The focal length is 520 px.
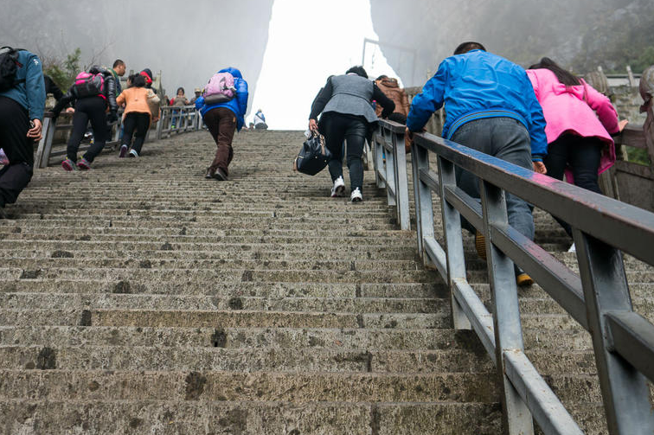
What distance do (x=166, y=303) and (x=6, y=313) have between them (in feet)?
2.30

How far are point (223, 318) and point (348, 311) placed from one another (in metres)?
0.58

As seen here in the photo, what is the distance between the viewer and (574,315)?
1215 millimetres

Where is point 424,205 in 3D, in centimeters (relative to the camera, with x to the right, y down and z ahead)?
(57, -7, 308)

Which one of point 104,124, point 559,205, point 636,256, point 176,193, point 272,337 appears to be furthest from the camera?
point 104,124

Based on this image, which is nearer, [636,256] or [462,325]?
[636,256]

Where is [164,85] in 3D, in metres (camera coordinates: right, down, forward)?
(-19.11, -15.59, 60.26)

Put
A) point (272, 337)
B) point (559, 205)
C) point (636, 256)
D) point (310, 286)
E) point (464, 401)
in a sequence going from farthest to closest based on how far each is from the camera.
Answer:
1. point (310, 286)
2. point (272, 337)
3. point (464, 401)
4. point (559, 205)
5. point (636, 256)

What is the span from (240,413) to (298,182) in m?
5.10

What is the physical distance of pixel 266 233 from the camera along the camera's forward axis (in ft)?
13.1

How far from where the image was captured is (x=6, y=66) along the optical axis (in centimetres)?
391

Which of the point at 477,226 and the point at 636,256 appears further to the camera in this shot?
the point at 477,226

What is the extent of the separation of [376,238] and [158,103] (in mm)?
6486

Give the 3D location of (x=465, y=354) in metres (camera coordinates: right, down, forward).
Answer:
(0.52, 0.51, 2.00)

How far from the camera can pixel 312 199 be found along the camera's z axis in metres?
5.39

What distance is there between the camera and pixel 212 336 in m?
2.17

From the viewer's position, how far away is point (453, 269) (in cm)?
234

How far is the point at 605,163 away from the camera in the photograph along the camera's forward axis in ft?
12.8

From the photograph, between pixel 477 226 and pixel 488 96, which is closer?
pixel 477 226

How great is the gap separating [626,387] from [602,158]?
3314mm

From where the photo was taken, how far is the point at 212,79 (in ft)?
21.4

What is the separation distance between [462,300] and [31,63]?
3.93m

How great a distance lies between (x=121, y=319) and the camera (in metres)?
2.33
